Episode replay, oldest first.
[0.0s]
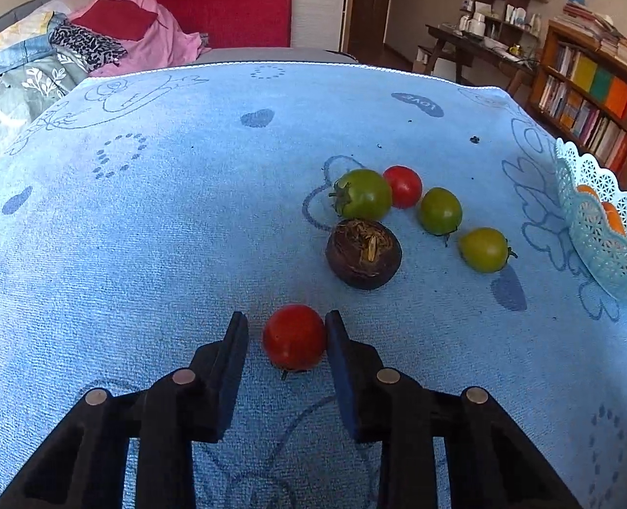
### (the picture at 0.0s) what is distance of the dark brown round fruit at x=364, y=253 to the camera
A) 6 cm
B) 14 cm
B

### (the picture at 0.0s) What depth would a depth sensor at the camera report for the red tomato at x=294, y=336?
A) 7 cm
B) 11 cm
B

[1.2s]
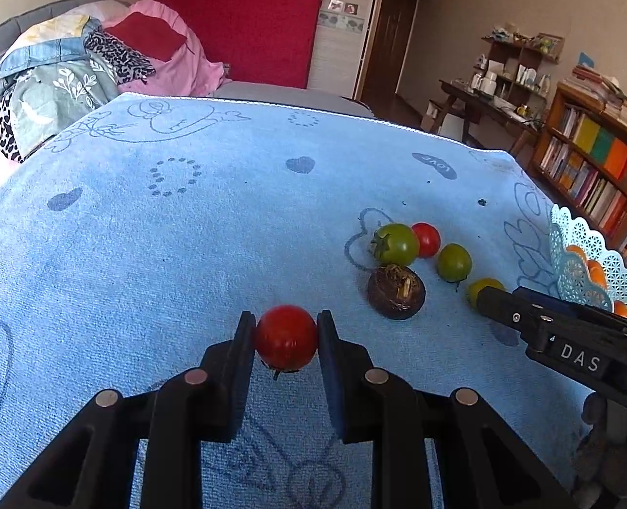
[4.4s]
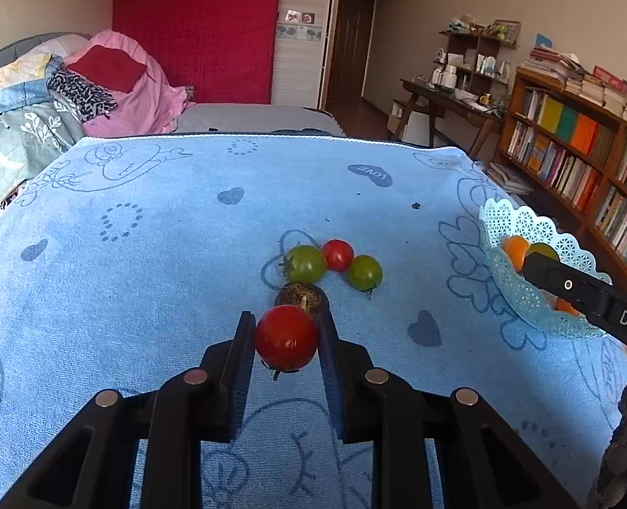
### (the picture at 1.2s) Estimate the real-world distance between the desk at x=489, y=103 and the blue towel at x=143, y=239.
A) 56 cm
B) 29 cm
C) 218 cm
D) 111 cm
C

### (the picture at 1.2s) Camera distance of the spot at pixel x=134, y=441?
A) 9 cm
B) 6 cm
B

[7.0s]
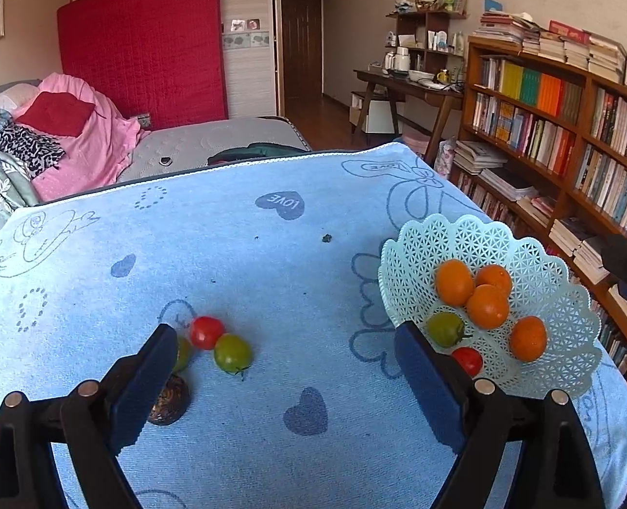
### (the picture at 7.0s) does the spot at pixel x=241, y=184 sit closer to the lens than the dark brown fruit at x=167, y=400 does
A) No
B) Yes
A

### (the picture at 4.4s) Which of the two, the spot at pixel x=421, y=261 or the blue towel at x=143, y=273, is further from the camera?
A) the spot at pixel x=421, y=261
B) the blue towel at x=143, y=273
A

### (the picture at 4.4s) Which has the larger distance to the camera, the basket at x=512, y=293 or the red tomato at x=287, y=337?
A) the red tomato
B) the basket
B

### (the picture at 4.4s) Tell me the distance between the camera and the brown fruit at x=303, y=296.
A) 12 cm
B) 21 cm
B

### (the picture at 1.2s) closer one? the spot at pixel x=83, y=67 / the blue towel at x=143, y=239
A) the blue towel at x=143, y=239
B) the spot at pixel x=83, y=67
A

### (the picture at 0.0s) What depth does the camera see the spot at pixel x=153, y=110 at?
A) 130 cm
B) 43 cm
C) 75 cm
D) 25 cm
D

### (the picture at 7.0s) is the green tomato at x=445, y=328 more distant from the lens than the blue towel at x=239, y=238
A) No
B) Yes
A

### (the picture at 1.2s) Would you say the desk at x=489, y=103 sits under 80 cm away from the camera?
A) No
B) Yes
A

